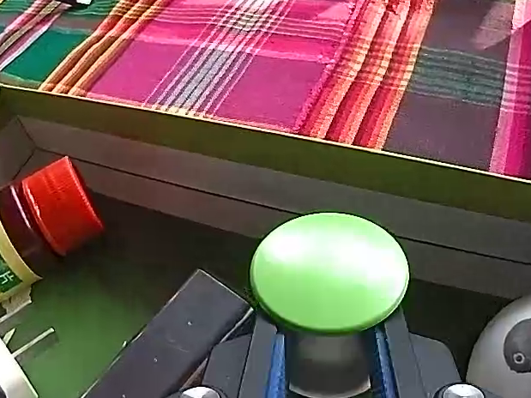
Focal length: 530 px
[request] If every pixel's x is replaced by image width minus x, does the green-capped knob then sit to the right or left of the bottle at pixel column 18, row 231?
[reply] left
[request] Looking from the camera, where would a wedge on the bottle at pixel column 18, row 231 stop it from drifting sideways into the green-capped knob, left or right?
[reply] right
